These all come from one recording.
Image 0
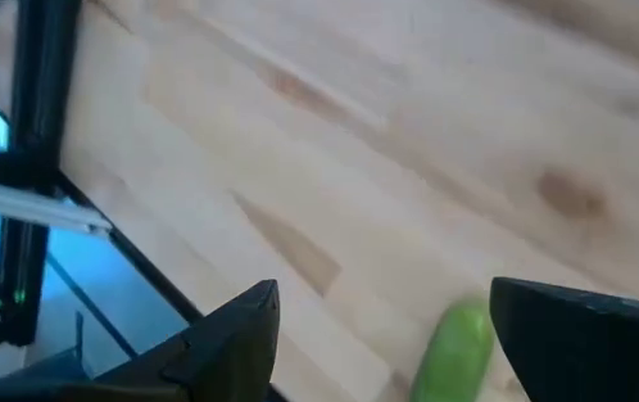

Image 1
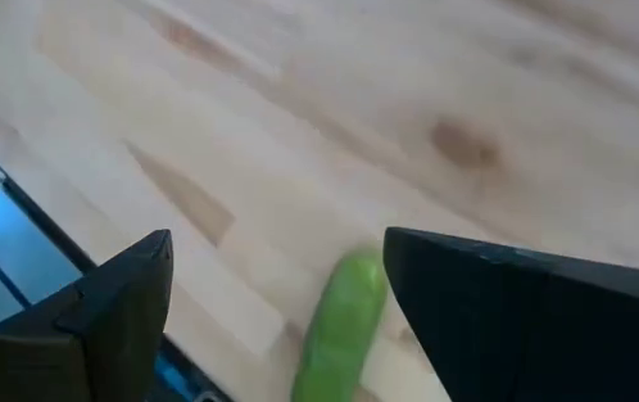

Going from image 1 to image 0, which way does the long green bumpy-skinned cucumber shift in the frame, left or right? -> Right
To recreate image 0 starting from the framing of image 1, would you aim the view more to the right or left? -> Left
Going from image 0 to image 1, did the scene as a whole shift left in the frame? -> Yes
